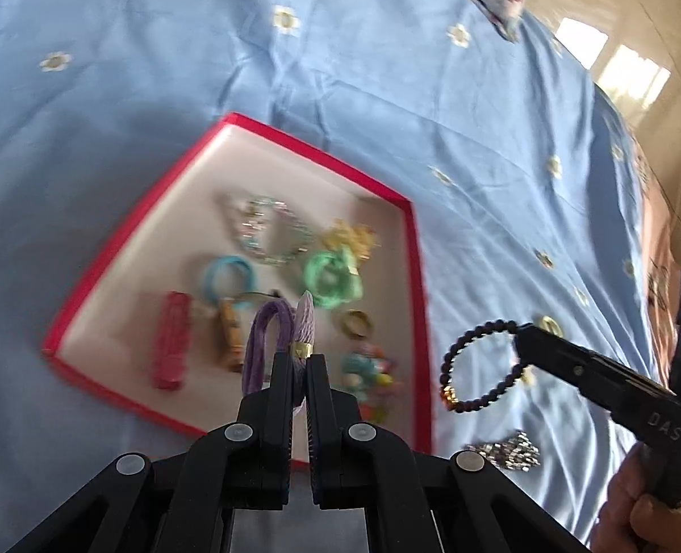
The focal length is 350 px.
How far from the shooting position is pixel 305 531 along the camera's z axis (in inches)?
5.55

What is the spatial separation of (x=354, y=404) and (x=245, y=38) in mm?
478

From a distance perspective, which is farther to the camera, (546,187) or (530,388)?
(546,187)

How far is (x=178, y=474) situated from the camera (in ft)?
0.208

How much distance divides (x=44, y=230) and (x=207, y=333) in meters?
0.141

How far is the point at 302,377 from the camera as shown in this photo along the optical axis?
0.116 metres

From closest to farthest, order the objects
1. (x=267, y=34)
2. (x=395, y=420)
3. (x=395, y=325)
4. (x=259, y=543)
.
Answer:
1. (x=259, y=543)
2. (x=395, y=420)
3. (x=395, y=325)
4. (x=267, y=34)

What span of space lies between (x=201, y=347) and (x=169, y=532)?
14.2 centimetres

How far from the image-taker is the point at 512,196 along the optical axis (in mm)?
573

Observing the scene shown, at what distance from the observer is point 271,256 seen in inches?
9.76

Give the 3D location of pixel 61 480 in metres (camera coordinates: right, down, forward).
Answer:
(-0.129, 0.100, 0.105)

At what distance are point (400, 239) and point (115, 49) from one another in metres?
0.442

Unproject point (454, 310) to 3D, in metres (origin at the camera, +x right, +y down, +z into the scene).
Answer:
(0.109, 0.032, 0.320)

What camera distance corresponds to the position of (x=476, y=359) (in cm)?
28.7

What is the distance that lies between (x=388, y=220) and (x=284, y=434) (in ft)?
0.998

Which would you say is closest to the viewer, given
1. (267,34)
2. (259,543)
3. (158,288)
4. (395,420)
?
(259,543)

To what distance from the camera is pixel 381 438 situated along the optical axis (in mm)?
77

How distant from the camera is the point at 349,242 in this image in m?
0.273

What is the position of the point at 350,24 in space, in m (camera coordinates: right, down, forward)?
(0.028, -0.384, 0.434)

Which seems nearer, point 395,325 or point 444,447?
point 444,447

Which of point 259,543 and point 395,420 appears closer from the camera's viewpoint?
point 259,543

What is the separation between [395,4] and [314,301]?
1.678 ft

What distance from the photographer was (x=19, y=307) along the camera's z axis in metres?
0.136
